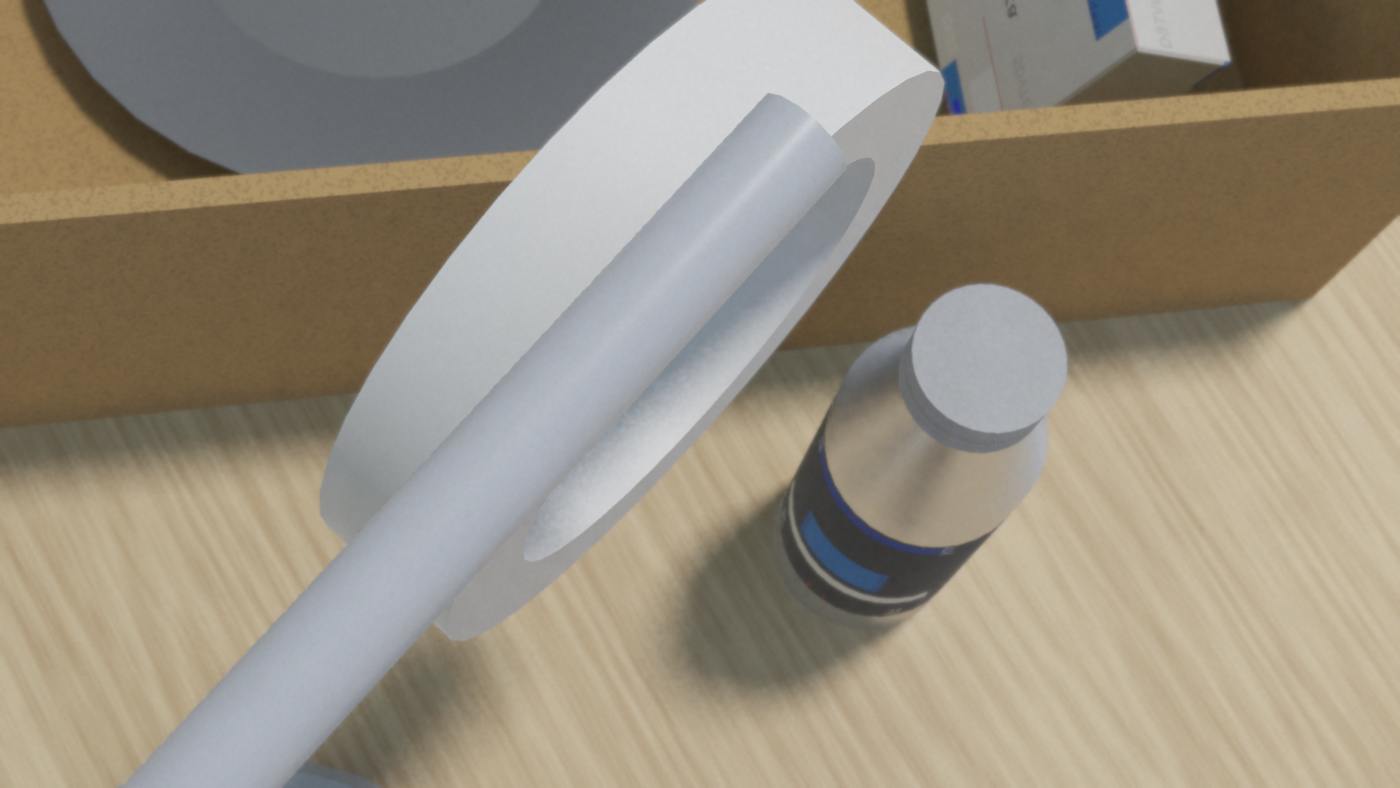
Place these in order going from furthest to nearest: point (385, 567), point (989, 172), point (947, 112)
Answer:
point (947, 112) → point (989, 172) → point (385, 567)

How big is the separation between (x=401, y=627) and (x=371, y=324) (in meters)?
0.259

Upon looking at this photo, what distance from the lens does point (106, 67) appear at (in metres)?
0.517

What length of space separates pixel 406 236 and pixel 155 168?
0.129 metres

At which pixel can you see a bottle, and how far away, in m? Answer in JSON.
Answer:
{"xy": [920, 457], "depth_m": 0.405}

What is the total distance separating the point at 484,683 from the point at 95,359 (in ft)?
0.391

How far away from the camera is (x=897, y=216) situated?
0.456 metres

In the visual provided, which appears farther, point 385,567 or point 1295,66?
point 1295,66

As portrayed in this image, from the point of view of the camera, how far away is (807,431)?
52.6 cm

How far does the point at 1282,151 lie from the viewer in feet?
1.481

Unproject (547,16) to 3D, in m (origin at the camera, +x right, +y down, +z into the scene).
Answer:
(-0.041, -0.101, 0.546)

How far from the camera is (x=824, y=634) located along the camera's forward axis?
50.9 cm

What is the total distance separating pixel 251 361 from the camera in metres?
0.485

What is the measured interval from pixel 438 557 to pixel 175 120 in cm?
32.3

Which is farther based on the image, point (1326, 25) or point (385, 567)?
point (1326, 25)

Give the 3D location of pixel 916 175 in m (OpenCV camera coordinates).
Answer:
(0.046, -0.046, 0.435)

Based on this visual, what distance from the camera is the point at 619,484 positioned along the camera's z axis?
32.6 centimetres

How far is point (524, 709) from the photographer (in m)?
0.495
